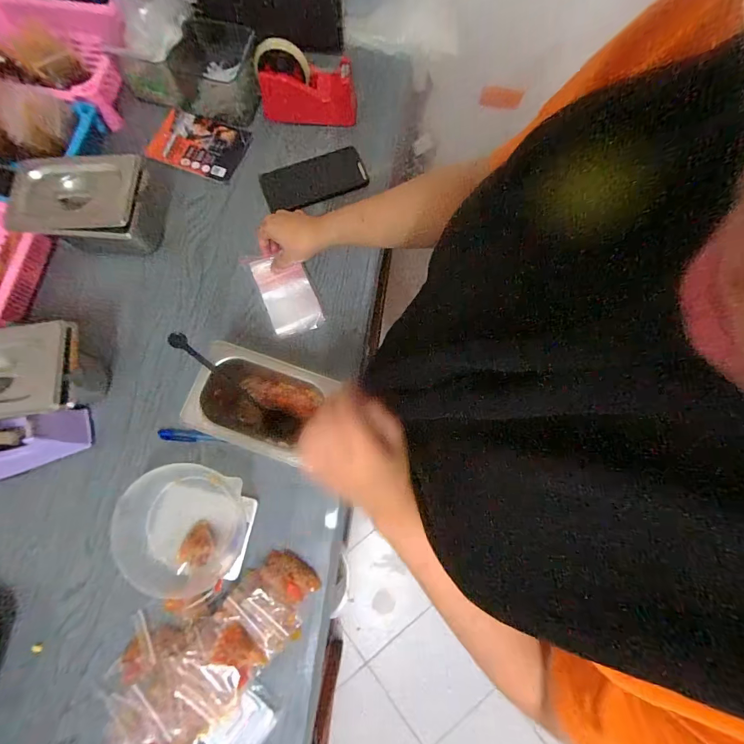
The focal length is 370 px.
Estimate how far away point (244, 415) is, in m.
0.441
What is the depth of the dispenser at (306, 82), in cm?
59.5
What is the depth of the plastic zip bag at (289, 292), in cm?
56.1
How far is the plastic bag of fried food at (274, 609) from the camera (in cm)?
47.1
